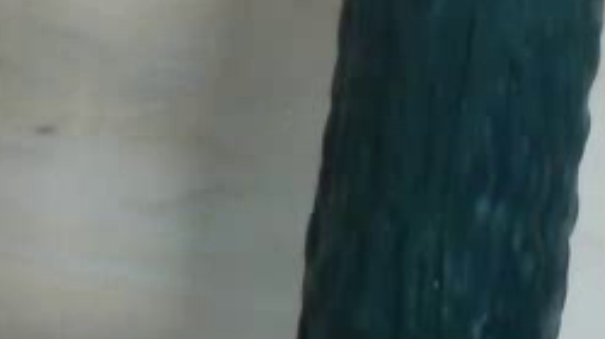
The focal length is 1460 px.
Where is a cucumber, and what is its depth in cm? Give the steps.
Location: (468, 122)
Edges: (319, 168), (577, 197)
Apparent span = sqrt((577 - 319)^2 + (197 - 168)^2) = 260 px
Real span ≈ 3.1 cm
Distance from the camera = focal length * real span / apparent span = 1460 * 3.1 / 260 = 17.4 cm
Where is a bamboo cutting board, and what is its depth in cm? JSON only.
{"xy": [8, 192], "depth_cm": 23.6}
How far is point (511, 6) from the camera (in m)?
0.17
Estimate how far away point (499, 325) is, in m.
0.17
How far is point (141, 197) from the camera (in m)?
0.24
